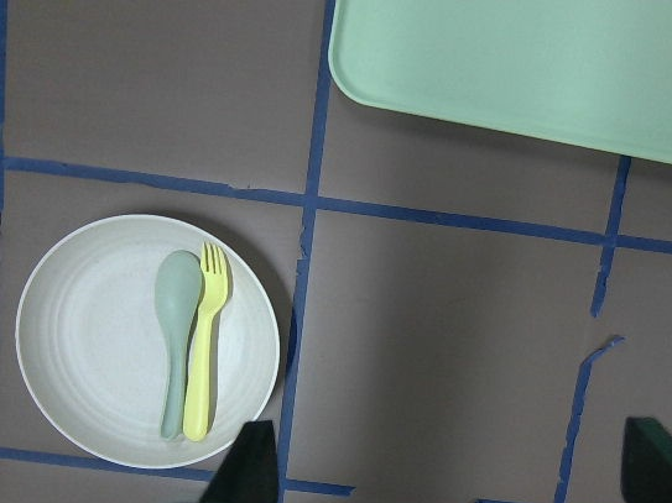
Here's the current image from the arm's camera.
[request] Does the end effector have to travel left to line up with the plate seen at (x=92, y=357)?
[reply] yep
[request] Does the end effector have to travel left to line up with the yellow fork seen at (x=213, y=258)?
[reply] yep
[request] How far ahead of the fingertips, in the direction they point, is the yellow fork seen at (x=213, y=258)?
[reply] around 28.3 cm
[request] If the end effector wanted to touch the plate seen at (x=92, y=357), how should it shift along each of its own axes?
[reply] left by 27.0 cm, down by 7.4 cm and forward by 29.0 cm
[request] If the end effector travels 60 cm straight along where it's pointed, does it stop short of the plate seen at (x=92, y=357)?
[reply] nope
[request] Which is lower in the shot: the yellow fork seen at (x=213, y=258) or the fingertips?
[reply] the fingertips
